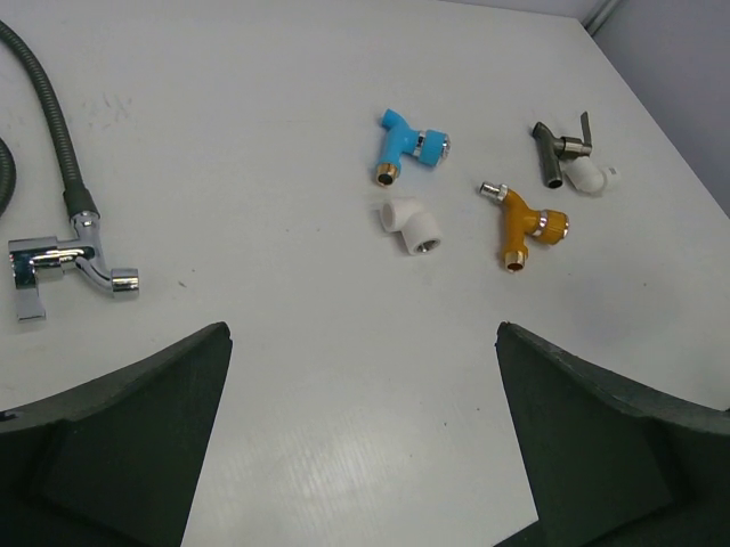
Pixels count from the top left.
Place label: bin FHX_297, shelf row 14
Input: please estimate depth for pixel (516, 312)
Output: Depth: 0.463 m.
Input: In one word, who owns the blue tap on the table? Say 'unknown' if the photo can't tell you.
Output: Unknown
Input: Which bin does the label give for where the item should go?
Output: Bin FHX_297
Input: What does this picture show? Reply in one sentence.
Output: Several taps and pipe fittings, including blue, orange, white and chrome pieces, lie on a pale tabletop, with two dark gripper fingers reaching in from the bottom.
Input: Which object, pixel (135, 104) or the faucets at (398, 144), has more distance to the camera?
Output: I'd go with the faucets at (398, 144).
